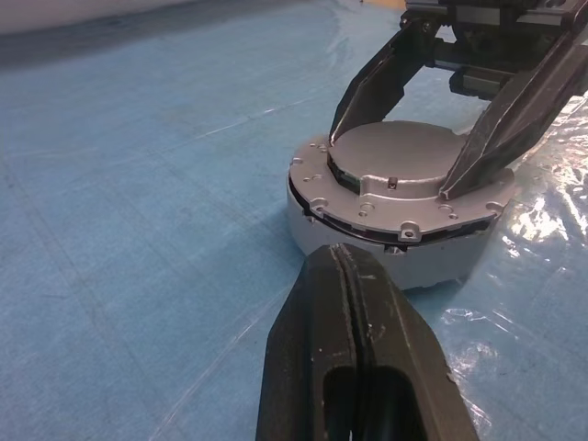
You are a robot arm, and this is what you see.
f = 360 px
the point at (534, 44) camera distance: 0.144 m
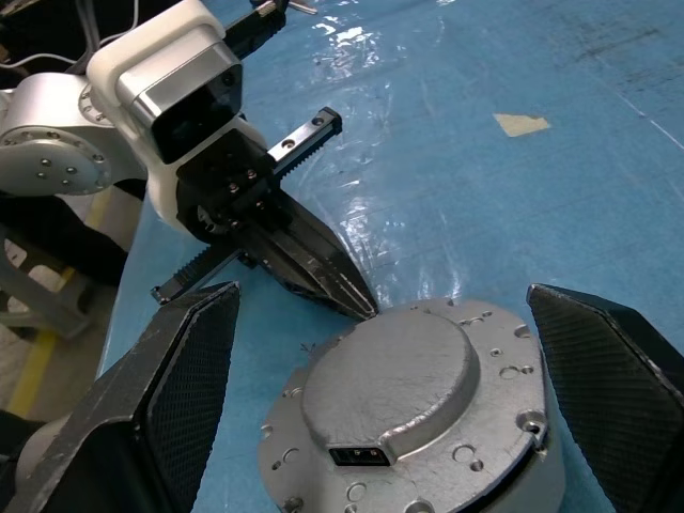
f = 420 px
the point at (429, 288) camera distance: 0.208 m
